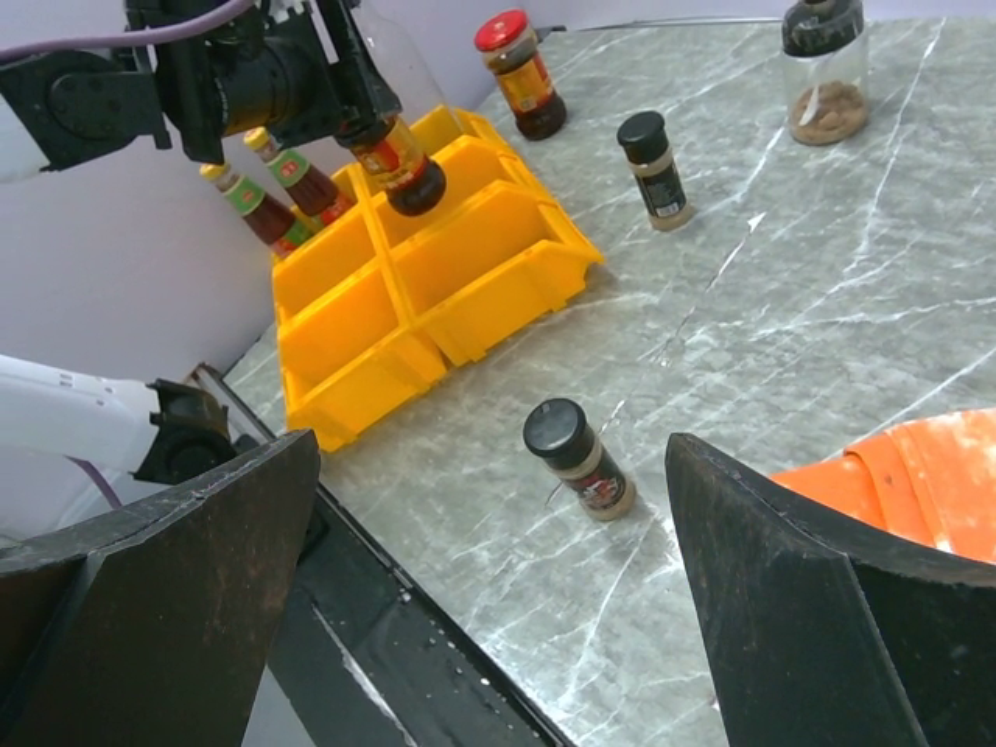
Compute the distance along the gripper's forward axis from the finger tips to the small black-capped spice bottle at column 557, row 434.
0.124 meters.
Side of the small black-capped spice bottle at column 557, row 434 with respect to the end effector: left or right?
Right.
